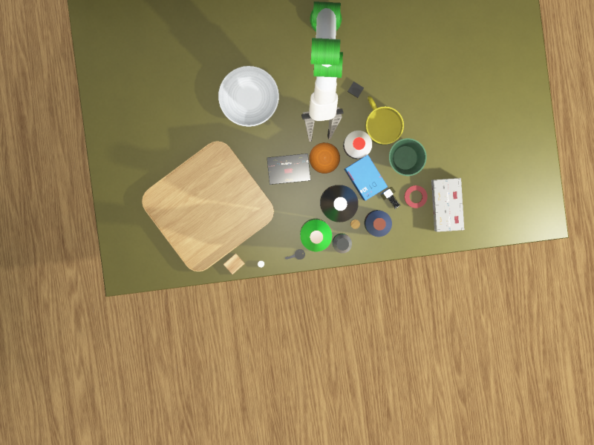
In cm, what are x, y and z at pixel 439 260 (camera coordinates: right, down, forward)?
(41.8, 11.2, 533.6)

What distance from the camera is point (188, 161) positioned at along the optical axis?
4.514 meters

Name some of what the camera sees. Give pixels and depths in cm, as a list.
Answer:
- bolt (390, 196): 449.7 cm

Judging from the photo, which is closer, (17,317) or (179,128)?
(179,128)

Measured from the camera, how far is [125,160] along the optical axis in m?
4.517

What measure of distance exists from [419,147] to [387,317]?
1.012m

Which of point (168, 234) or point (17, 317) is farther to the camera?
point (17, 317)

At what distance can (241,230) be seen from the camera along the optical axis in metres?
4.517

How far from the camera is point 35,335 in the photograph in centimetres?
534.2

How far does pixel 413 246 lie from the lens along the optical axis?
4521mm

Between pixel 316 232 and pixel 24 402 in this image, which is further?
pixel 24 402

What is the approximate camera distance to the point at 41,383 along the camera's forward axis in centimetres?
534.5

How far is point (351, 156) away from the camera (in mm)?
4407

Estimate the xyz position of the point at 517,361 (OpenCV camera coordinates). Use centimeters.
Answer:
(64.7, 40.8, 534.1)

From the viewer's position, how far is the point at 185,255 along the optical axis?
4519mm

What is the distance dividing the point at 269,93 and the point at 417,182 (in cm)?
42.6

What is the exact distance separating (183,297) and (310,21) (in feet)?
3.855

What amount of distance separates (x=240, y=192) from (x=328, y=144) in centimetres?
25.1
